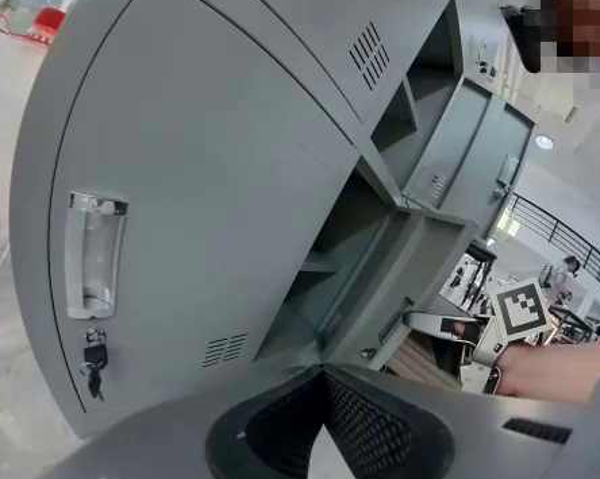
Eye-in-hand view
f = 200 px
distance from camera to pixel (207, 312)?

approximately 22.8 centimeters

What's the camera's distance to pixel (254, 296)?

approximately 27.8 centimeters

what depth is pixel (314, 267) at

approximately 47.2 centimeters

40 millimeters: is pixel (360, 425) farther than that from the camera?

yes

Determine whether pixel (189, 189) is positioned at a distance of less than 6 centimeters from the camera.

no

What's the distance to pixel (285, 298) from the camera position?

approximately 66.3 centimeters

